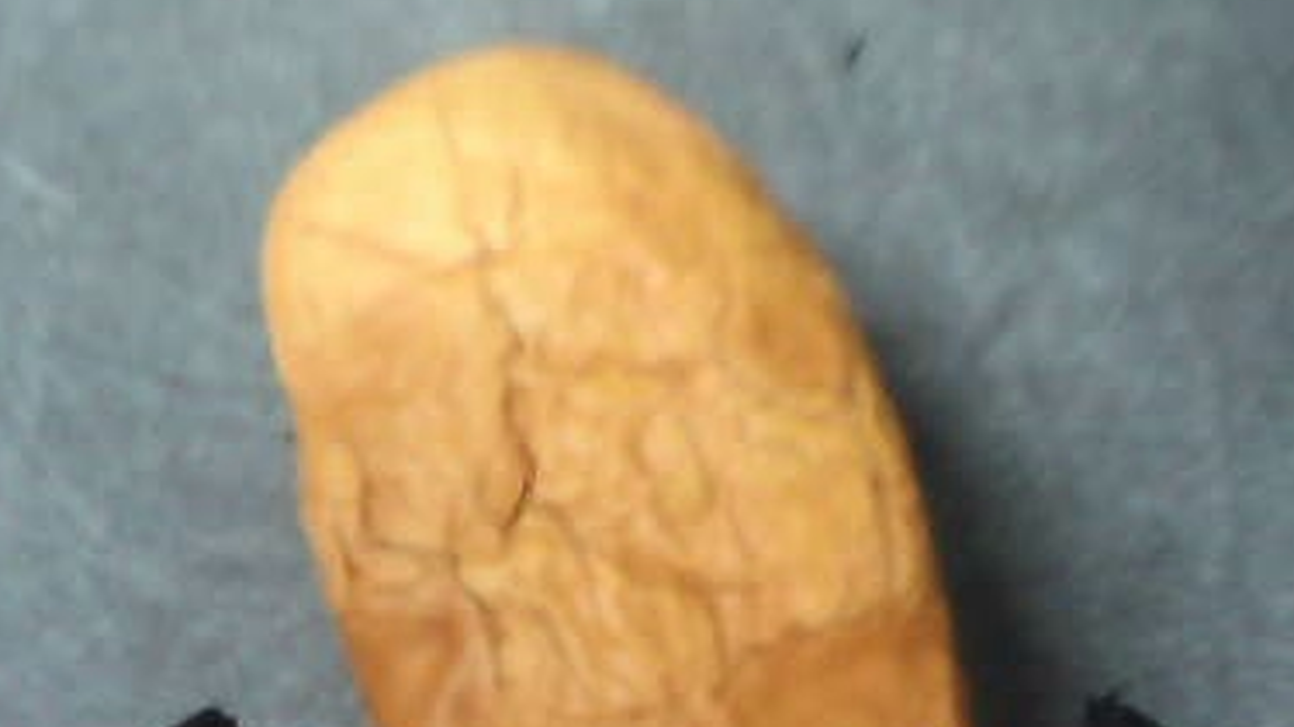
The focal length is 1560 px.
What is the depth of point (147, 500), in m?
0.17
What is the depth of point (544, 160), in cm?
13.4
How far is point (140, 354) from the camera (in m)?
0.18
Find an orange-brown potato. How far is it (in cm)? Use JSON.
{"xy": [614, 531], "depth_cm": 12.1}
